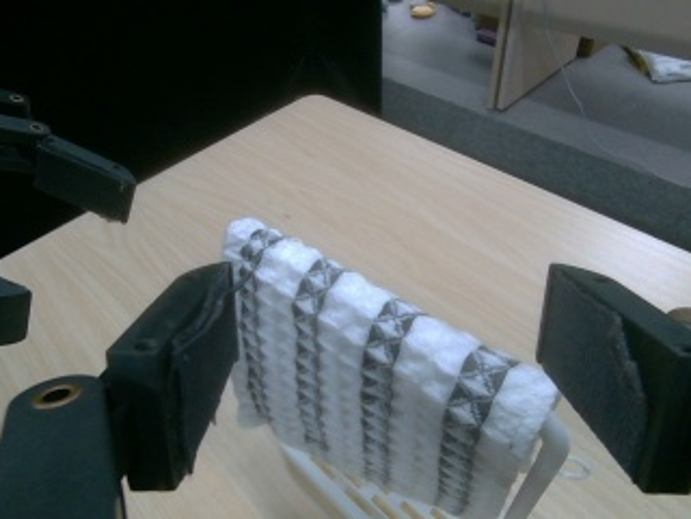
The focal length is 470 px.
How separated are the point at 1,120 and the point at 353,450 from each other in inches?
7.99

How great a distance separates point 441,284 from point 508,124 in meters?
1.452

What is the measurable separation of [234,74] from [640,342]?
146.7 centimetres

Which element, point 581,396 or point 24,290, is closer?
point 581,396

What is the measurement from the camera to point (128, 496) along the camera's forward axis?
1.037 ft

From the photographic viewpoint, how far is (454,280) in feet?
1.374

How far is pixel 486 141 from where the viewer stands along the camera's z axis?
1.642 m

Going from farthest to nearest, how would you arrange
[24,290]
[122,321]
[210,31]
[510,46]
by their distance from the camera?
[510,46] → [210,31] → [122,321] → [24,290]

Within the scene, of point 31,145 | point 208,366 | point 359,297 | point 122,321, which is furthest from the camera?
point 122,321

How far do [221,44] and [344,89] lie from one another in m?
0.426

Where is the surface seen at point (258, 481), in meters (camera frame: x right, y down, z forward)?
(-0.059, 0.149, 0.314)

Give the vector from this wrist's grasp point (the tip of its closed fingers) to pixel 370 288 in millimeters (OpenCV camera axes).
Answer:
(0, 2, 55)

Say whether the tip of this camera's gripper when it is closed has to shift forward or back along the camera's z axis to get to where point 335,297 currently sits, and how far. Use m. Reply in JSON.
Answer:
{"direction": "forward", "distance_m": 0.055}

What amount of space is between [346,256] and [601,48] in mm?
2111

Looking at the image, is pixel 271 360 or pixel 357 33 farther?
pixel 357 33

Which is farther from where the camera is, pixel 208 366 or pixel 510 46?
pixel 510 46

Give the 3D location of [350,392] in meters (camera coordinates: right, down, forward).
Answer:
(0.002, 0.051, 0.181)

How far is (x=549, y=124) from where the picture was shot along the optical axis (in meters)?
1.664

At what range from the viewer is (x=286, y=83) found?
153.5 cm

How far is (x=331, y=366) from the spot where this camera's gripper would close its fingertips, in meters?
0.076

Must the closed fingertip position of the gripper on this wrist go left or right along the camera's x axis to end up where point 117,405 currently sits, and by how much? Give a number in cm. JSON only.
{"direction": "left", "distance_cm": 4.1}

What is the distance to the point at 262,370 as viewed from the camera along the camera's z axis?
220 millimetres

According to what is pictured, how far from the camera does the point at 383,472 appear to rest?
21.6 centimetres

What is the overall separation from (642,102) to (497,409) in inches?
78.07

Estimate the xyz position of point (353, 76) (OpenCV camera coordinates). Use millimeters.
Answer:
(25, -582, 1495)

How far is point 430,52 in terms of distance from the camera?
214.6 centimetres

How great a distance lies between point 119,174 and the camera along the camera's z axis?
0.627ft
